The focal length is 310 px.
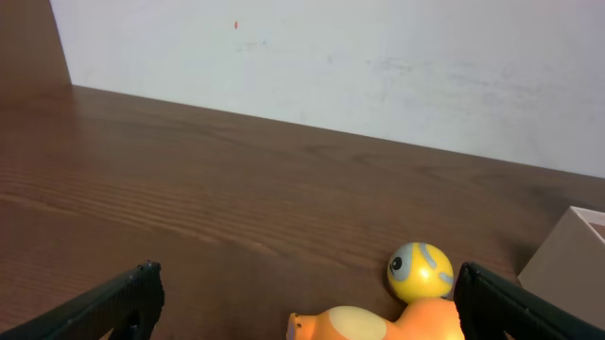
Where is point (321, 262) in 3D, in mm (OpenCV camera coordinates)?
(18, 96, 324)

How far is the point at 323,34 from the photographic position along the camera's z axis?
0.531m

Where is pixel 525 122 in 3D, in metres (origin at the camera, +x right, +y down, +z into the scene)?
(0.405, -0.090, 0.558)

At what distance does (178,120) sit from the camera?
57.2cm

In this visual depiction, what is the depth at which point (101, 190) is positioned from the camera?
37.7 cm

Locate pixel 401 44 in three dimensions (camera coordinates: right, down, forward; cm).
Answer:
(16.5, -21.6, 52.2)

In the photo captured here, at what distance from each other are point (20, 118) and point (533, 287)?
29.52 inches

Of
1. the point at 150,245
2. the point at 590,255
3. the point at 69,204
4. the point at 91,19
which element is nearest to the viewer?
the point at 590,255

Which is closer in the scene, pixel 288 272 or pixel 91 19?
pixel 288 272

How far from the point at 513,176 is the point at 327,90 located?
37.4cm

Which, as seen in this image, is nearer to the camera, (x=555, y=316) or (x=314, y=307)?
(x=555, y=316)

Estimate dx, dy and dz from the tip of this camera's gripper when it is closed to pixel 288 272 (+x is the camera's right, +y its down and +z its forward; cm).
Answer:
(-1.5, 6.8, 21.3)

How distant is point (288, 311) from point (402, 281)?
0.104 metres

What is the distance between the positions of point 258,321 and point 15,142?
1.501ft

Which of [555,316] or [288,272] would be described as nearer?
[555,316]

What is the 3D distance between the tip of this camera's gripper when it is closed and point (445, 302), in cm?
17.8

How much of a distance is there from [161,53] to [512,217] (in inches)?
26.31

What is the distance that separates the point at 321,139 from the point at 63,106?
48.5 centimetres

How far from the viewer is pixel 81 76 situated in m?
0.641

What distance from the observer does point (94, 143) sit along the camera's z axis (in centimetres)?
46.7

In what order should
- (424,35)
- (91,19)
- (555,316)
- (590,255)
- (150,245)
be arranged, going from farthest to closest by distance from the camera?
1. (91,19)
2. (424,35)
3. (150,245)
4. (590,255)
5. (555,316)

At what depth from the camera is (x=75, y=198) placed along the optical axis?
1.176ft

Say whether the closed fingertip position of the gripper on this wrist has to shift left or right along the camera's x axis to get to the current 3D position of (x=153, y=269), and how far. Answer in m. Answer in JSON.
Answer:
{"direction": "left", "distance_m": 0.045}

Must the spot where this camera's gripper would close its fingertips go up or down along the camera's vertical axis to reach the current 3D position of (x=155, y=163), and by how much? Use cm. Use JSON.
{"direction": "up", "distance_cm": 4.4}

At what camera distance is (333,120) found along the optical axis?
61.0 centimetres

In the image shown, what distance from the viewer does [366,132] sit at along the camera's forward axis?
2.009 feet

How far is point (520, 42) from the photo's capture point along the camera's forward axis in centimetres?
49.5
